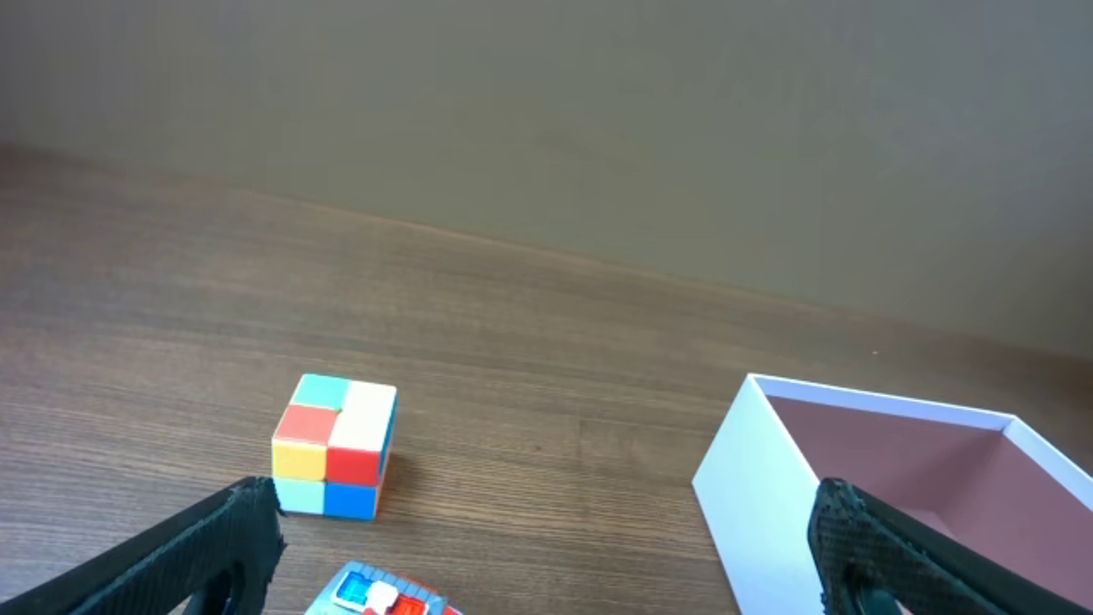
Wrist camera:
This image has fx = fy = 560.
- the cube at (335, 427) distance from lens: 26 centimetres
- required jaw opening for the cube at (335, 427): 5 centimetres
